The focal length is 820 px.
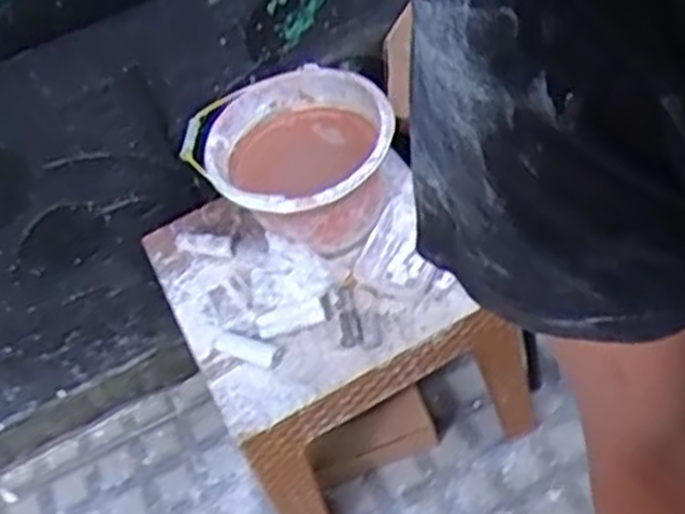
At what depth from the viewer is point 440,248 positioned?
1.227 ft

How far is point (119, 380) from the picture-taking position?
1.653 metres

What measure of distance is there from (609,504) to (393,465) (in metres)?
1.165

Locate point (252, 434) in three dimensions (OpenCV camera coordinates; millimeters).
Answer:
(-125, 247, 1144)

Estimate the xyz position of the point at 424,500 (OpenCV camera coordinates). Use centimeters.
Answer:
(15.0, 44.6, 150.6)

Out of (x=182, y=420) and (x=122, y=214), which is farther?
(x=182, y=420)

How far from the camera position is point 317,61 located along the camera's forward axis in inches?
50.05

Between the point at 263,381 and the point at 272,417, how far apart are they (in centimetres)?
6.2

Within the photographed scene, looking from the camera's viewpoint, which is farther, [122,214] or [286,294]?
[122,214]

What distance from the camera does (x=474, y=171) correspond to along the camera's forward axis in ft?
0.977

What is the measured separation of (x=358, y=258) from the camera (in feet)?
4.133

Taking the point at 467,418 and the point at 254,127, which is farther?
the point at 467,418

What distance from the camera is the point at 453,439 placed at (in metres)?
1.554

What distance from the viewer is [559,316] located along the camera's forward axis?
1.141 ft

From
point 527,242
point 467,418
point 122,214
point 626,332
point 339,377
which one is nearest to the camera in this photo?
point 527,242

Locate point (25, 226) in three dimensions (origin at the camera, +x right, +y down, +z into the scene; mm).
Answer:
(-499, -48, 1308)

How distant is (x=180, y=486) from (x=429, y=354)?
0.667 meters

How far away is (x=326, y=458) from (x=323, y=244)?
0.432m

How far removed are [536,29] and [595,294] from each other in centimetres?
12.6

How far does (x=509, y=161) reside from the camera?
28.4cm

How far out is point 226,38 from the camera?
121.7 cm

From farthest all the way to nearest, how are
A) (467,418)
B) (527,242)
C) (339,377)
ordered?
1. (467,418)
2. (339,377)
3. (527,242)

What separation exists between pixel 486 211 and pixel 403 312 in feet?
2.956
